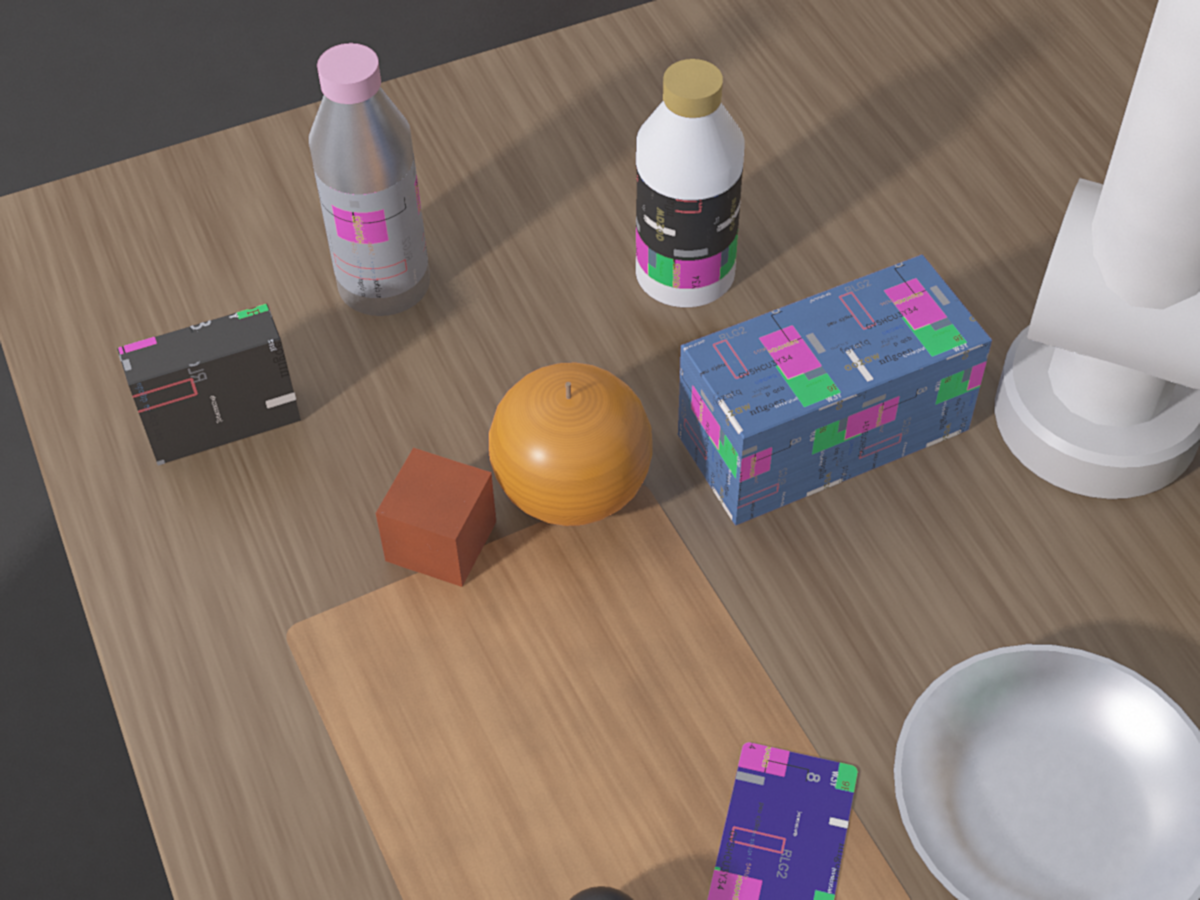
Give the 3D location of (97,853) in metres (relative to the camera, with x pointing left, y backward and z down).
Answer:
(0.421, -1.445, 0.338)

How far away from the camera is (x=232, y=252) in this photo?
1.000 meters

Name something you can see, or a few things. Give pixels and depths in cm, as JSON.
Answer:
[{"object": "bottle", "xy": [688, 190], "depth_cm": 89.8}]

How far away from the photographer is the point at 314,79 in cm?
202.0

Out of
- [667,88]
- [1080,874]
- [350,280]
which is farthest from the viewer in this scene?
[350,280]

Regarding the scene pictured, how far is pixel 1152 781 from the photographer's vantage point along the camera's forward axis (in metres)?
0.783

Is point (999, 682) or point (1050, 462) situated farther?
point (1050, 462)

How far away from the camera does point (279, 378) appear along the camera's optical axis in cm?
89.2

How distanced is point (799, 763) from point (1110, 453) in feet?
0.741

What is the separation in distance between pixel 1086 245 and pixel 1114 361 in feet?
0.203

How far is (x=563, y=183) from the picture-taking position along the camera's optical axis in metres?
1.031

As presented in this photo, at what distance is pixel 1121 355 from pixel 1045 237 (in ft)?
0.643

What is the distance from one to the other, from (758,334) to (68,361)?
15.12 inches

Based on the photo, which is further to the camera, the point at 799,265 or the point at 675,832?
the point at 799,265

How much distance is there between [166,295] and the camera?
0.981 metres

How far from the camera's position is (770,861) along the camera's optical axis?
2.530 ft

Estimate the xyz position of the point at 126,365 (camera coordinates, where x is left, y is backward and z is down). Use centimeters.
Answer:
(23.6, -86.1, -4.2)

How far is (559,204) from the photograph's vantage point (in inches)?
40.17
